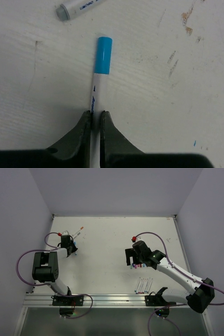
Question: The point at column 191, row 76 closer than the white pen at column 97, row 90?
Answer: No.

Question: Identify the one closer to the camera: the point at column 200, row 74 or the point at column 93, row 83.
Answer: That would be the point at column 93, row 83.

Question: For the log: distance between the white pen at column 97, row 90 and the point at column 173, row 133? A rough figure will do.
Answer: The distance is about 4in.

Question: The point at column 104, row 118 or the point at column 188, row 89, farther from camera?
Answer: It's the point at column 188, row 89.

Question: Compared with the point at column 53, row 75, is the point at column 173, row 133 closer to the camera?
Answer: No.

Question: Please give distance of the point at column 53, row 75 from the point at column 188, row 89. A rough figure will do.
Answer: My estimate is 5in.

